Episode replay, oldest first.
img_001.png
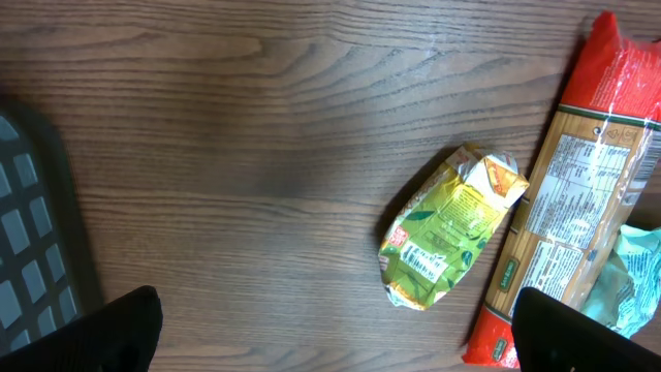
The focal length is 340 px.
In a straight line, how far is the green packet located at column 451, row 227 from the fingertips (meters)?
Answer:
0.175m
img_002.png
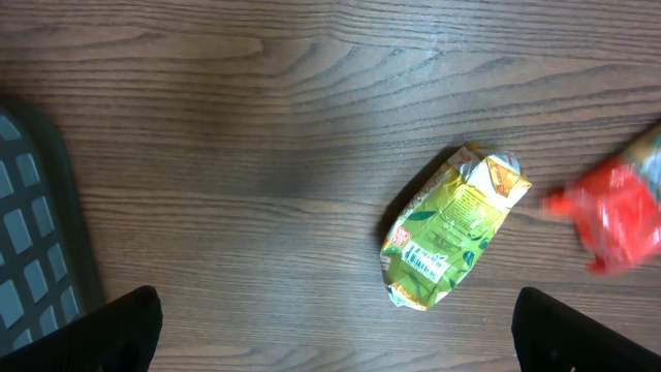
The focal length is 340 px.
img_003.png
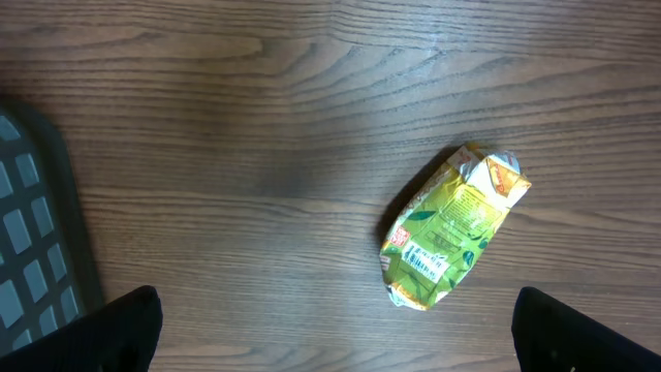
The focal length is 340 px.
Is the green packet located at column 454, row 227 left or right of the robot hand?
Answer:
Right
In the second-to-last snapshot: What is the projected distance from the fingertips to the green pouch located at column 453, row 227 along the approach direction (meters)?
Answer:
0.136m
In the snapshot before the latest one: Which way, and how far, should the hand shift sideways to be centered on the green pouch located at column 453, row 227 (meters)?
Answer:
0.089m right
